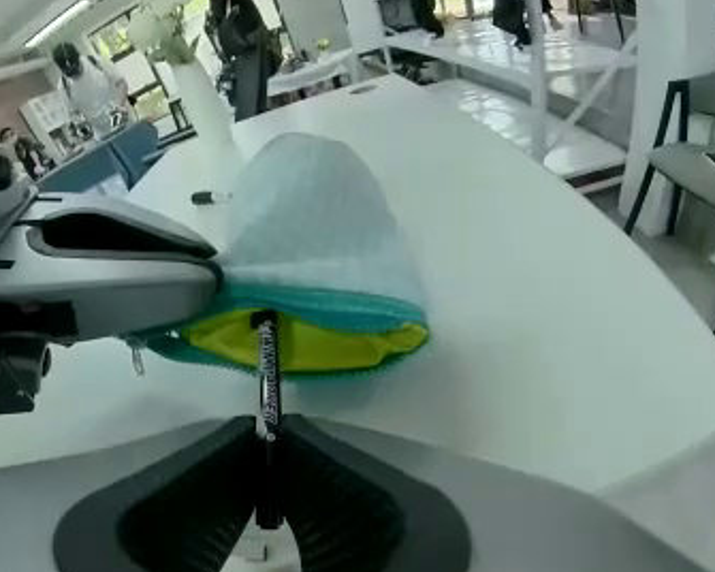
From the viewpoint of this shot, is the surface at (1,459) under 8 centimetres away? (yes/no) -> No.
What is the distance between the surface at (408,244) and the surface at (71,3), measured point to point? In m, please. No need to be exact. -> My estimate is 5.59 metres.
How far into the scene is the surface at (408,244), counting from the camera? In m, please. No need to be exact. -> Depth: 0.24 metres.
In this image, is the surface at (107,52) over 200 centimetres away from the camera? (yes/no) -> Yes.
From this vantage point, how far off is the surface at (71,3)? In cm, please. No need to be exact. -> Estimated at 224 centimetres.
